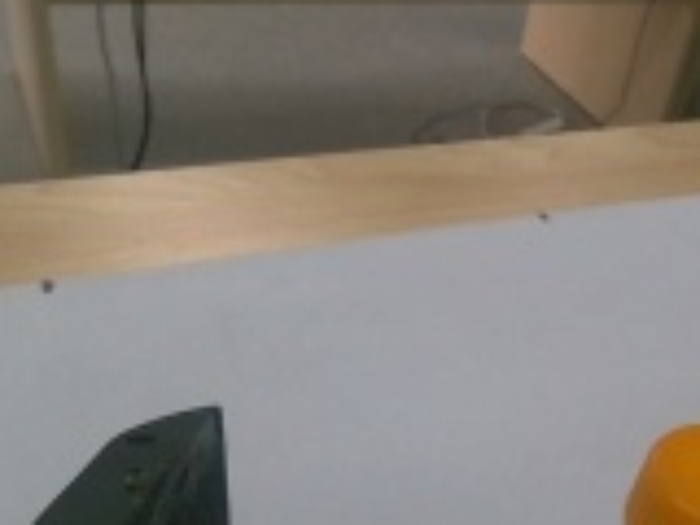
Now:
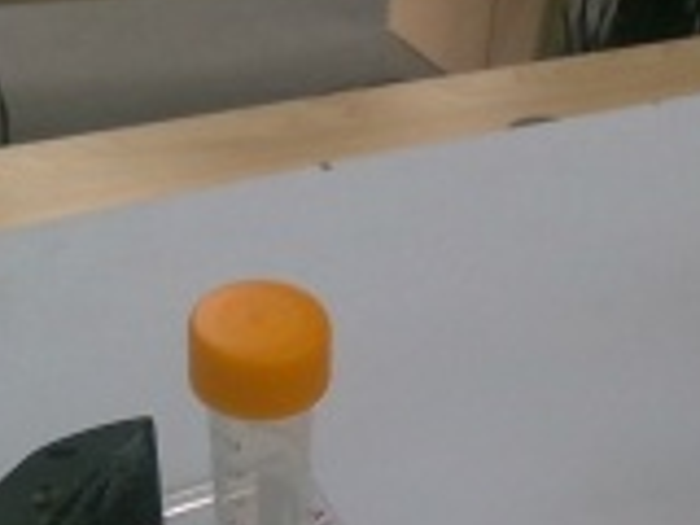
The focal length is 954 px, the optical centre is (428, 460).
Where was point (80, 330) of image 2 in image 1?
[308, 375]
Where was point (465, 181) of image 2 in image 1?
[687, 245]
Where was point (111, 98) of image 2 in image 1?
[245, 100]
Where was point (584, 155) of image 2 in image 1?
out of view
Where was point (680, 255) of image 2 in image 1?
out of view
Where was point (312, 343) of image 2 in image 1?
out of view
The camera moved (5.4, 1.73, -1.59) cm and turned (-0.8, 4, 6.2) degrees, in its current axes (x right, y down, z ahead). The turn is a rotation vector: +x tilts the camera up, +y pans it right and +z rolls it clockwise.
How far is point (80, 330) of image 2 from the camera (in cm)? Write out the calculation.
Same point in image 1: (308, 375)
Lens distortion: small
With the camera's turn undone = (308, 375) rotated by (0.8, -4, -6.2) degrees = (230, 378)
Disparity in x = 230 - 80 = 150 px
Pixels from centre = 230 - 428 = -198 px
Depth = (focal length * move right - pixels from centre * move ahead) / disparity = (954 * 5.4 - (-198) * (-1.59)) / 150 = (5151.6 - 314.82) / 150 = 4836.78 / 150 = 32.2 cm
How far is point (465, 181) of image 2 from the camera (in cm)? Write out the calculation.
Same point in image 1: (687, 245)
Lens distortion: small
With the camera's turn undone = (687, 245) rotated by (0.8, -4, -6.2) degrees = (593, 212)
Disparity in x = 593 - 465 = 128 px
Pixels from centre = 593 - 428 = 165 px
Depth = (focal length * move right - pixels from centre * move ahead) / disparity = (954 * 5.4 - 165 * (-1.59)) / 128 = (5151.6 - (-262.35)) / 128 = 5413.95 / 128 = 42.3 cm
